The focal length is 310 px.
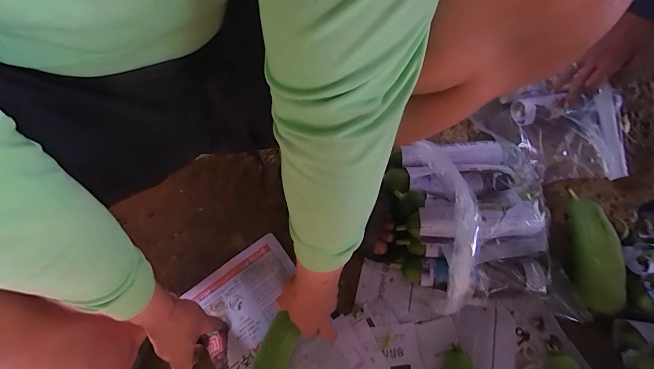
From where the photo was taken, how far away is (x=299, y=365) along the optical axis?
1.674 feet

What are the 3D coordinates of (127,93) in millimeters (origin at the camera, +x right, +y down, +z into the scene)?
(-193, -89, 302)

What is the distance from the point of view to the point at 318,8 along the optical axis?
0.146 meters

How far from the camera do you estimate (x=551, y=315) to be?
524 mm

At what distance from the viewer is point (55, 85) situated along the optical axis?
269 millimetres

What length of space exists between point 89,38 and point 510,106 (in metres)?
0.723

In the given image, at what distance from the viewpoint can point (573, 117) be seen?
643 mm

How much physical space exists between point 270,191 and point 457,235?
346 millimetres

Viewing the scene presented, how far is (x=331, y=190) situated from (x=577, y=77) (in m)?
0.699

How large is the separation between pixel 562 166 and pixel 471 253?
0.370 metres

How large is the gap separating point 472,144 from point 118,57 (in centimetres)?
58.4

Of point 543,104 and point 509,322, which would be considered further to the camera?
point 543,104

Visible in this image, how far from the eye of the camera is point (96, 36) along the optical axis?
21.7 cm

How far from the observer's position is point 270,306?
54.4 cm

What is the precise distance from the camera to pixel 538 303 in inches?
20.82

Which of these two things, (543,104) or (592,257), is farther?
(543,104)

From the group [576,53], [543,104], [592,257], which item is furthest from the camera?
[543,104]

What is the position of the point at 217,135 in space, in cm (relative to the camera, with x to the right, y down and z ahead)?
(-13.2, -5.9, 37.6)

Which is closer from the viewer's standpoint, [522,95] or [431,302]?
[431,302]

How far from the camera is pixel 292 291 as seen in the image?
39.5 centimetres

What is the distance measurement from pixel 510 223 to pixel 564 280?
154 mm

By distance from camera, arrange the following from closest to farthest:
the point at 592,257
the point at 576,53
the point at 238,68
the point at 576,53 < the point at 238,68 < the point at 592,257

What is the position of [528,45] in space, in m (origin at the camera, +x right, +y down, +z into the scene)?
(0.114, -0.079, 0.177)
